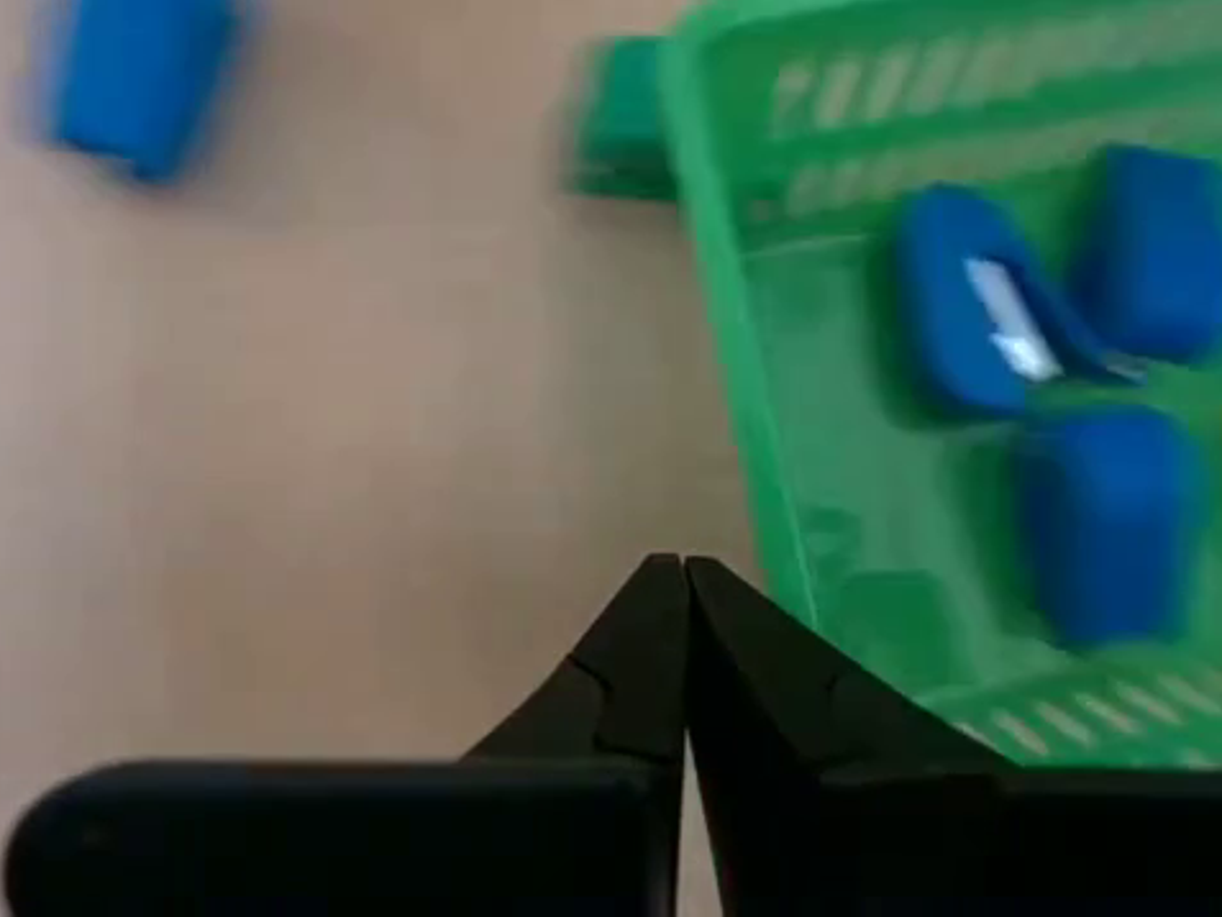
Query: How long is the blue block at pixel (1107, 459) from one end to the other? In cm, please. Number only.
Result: 3.8
